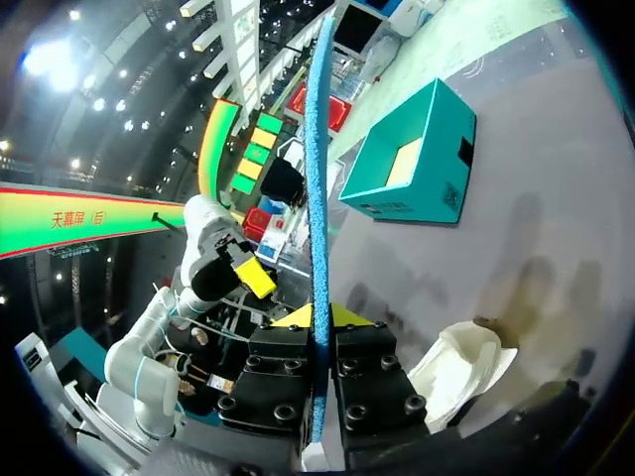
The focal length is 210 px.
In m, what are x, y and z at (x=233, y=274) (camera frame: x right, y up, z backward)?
(-0.129, -0.067, -0.283)

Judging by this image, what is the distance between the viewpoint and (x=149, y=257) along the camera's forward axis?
5.88 m

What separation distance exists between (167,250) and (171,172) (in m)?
2.88

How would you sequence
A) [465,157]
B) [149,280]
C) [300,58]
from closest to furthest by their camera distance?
[465,157]
[149,280]
[300,58]

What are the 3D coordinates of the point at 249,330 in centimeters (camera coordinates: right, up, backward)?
(-75.7, -106.8, -191.9)

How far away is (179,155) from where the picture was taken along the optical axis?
5713 mm

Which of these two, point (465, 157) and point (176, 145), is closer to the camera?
point (465, 157)

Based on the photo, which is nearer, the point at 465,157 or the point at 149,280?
the point at 465,157

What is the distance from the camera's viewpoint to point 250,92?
663.0 cm

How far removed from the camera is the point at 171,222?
6502mm

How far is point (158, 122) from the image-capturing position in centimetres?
405.9

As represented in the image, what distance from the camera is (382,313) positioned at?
1.445 ft

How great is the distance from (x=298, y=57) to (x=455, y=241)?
9.68 metres

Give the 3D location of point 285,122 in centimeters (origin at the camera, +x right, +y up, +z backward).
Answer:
(-142.6, 409.4, -732.4)

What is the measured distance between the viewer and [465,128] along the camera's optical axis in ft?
1.14

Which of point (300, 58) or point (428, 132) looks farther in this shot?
point (300, 58)

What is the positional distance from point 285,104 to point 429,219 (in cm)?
833.8

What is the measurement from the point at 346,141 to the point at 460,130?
220.67 inches

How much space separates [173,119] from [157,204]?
294.2 centimetres

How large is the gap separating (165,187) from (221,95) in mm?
3808

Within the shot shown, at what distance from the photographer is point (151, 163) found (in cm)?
459.8

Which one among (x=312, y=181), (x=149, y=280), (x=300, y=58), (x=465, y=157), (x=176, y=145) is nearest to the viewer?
(x=312, y=181)

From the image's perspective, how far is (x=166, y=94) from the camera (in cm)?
372.2
